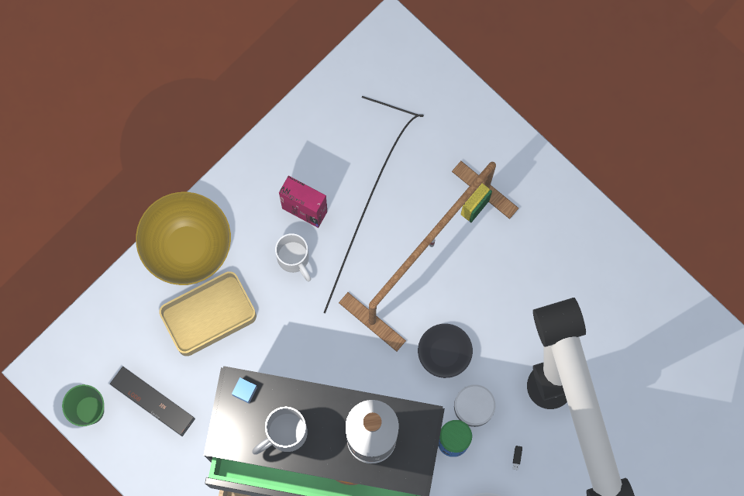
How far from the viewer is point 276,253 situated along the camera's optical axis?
3868 millimetres

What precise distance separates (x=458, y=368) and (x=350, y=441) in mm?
839

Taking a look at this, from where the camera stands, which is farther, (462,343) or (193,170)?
(193,170)

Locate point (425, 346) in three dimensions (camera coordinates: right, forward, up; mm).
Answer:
(113, 3903, -207)

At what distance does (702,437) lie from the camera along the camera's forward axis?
3.882m

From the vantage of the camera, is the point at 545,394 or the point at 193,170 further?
the point at 193,170

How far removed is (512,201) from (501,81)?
0.797 meters

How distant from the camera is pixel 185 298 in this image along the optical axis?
392.2 cm

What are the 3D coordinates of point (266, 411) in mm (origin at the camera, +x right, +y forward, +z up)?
(-188, 3325, -292)

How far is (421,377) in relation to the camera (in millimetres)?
3903

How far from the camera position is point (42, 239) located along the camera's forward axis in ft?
15.166

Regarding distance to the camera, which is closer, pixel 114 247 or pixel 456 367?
pixel 456 367

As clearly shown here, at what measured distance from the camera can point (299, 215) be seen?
3.940 m

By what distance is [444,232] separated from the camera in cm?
396.1

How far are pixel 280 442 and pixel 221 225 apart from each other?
0.744m

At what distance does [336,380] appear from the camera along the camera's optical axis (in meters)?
3.901

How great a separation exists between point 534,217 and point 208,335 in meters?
0.732
